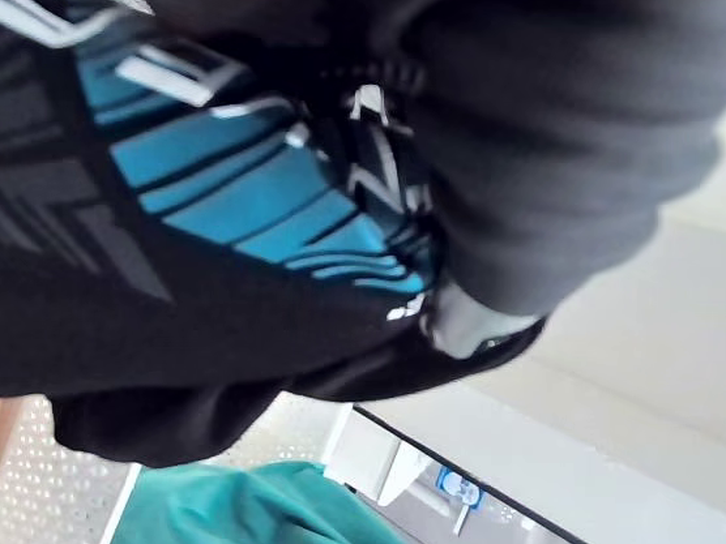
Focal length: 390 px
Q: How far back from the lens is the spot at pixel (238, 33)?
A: Roughly 69 millimeters.
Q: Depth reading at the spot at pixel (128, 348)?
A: Roughly 76 millimeters.
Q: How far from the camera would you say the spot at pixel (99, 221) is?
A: Roughly 63 millimeters.
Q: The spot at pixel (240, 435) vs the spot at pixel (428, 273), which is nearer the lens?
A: The spot at pixel (428, 273).
